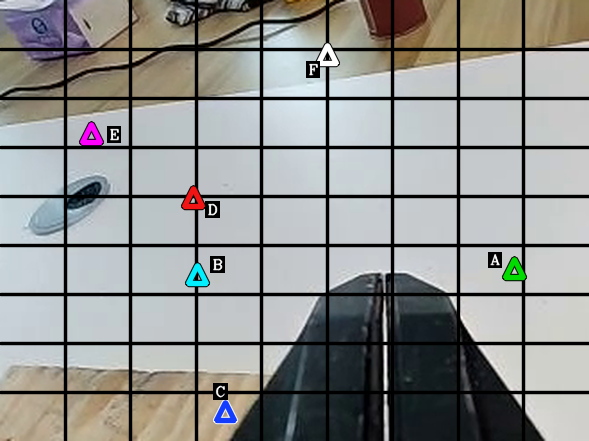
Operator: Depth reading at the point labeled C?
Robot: 20.0 cm.
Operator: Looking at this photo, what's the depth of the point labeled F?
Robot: 51.0 cm.
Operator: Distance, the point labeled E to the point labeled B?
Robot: 27.4 cm.
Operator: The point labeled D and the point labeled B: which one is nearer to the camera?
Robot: The point labeled B.
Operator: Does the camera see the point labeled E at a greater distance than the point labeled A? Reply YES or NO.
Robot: YES.
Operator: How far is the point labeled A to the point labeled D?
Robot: 22.5 cm.
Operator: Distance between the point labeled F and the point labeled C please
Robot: 38.5 cm.
